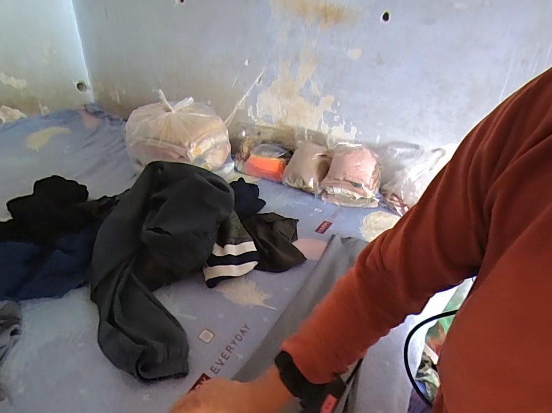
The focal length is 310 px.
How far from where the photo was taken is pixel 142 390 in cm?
51.4

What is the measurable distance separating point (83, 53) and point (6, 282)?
4.903ft

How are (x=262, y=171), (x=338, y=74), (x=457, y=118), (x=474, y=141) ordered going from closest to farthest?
(x=474, y=141) → (x=457, y=118) → (x=338, y=74) → (x=262, y=171)

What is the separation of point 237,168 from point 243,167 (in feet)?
0.117

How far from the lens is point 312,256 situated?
83.3cm

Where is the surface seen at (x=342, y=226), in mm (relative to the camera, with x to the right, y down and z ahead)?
(211, 64, 974)

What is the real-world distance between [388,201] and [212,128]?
69.5 cm

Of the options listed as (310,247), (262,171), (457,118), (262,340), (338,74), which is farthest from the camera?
(262,171)

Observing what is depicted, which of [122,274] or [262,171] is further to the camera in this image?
[262,171]

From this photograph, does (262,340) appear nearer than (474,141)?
No

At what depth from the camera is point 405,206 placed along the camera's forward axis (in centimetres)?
101.0

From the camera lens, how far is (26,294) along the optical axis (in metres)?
0.658

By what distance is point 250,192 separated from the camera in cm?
110.0

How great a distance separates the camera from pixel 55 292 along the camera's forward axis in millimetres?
691

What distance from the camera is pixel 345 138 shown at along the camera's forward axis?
3.842 feet

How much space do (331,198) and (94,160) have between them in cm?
106.3

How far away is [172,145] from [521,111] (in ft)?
3.399

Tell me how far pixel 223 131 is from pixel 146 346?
0.862 meters

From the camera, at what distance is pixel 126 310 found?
63.1cm

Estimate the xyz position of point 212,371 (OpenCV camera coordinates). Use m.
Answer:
(-0.112, 0.292, 0.555)

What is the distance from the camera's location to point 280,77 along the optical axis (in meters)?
1.170

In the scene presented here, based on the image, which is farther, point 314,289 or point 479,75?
point 479,75

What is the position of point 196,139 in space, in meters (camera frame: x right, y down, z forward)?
(-0.280, -0.238, 1.101)
